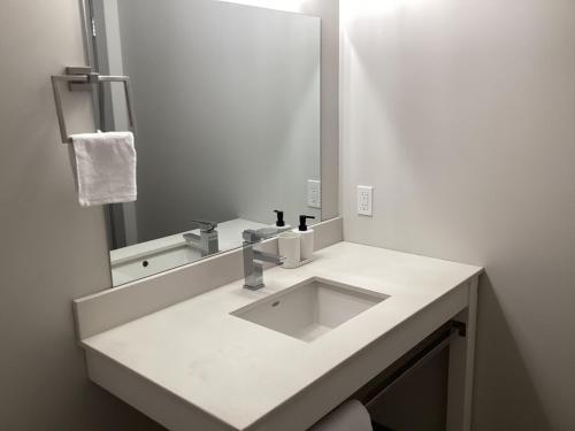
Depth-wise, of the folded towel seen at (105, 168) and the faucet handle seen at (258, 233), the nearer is the folded towel.
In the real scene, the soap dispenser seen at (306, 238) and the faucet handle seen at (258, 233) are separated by 0.21 metres, point to point.
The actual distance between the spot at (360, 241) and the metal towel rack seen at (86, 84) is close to 1.13 metres.
